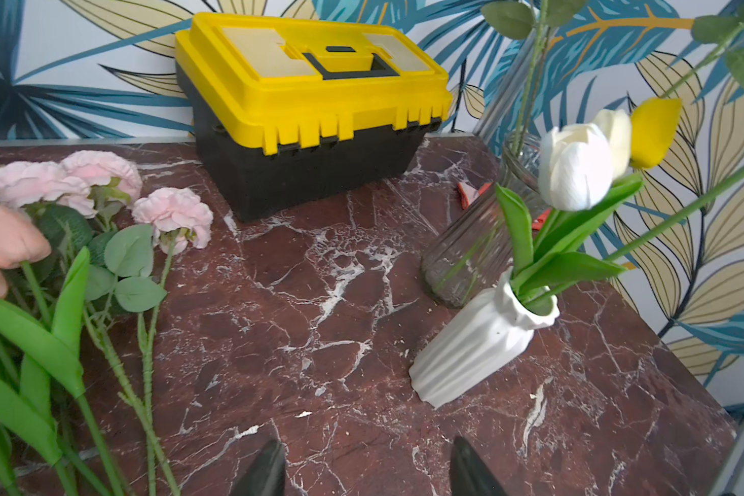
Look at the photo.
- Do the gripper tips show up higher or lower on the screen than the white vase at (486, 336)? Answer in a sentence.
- In the camera image, the gripper tips appear lower than the white vase at (486, 336).
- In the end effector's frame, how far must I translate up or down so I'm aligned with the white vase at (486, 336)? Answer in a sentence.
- Go 100 mm down.
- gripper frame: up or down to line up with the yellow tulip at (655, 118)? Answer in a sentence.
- You'd move up.
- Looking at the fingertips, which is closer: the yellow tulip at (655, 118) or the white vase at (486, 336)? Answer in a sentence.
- The white vase — that one's closer.
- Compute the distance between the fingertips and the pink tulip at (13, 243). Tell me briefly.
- 315 mm.
